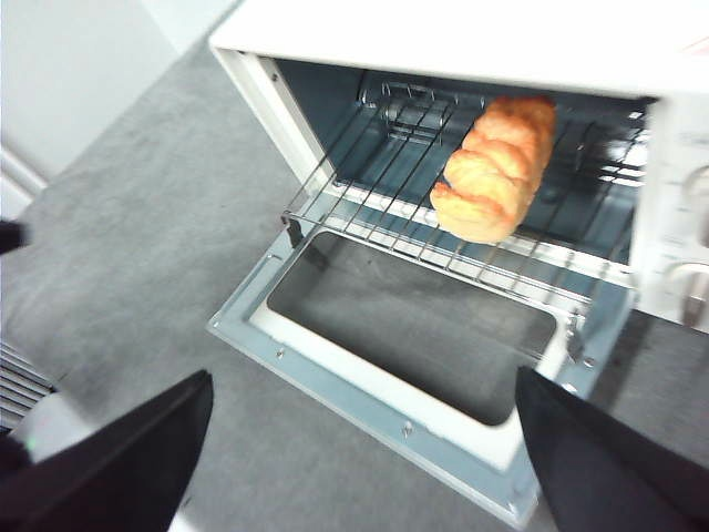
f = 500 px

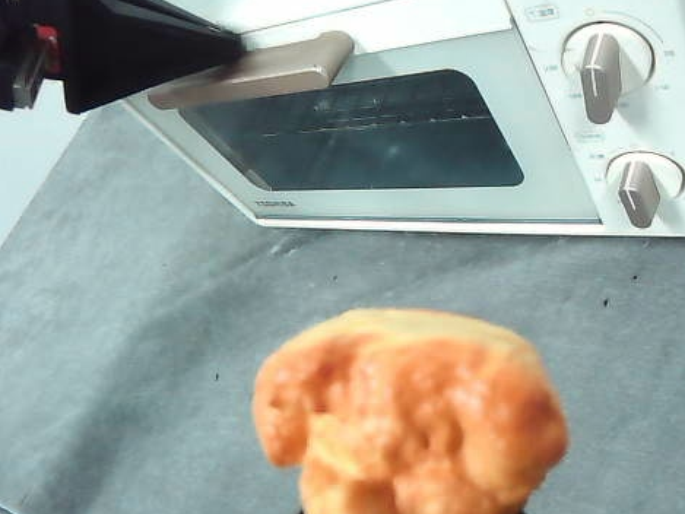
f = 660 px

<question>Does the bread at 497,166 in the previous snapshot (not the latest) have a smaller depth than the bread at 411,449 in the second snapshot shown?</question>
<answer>no</answer>
